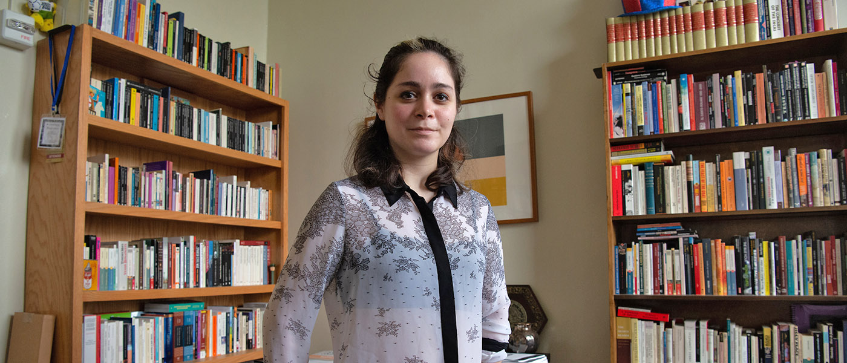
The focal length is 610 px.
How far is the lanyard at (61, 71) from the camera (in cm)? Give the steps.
Endpoints: (69, 25), (51, 113)
Real size: about 33.6 cm
Size in pixels = sqrt((69 - 51)^2 + (113 - 25)^2) = 90 px
Depth = focal length * real size / size in pixels = 610 * 33.6 / 90 = 227.7 cm
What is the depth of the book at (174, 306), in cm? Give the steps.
Endpoints: (144, 308), (205, 304)
Real size: about 26.8 cm
Size in pixels = sqrt((205 - 144)^2 + (308 - 304)^2) = 61 px
Depth = focal length * real size / size in pixels = 610 * 26.8 / 61 = 268.0 cm
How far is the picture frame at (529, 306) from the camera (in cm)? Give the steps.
Endpoints: (507, 285), (540, 332)
Real size: about 27.1 cm
Size in pixels = sqrt((540 - 507)^2 + (332 - 285)^2) = 57 px
Depth = focal length * real size / size in pixels = 610 * 27.1 / 57 = 290.0 cm
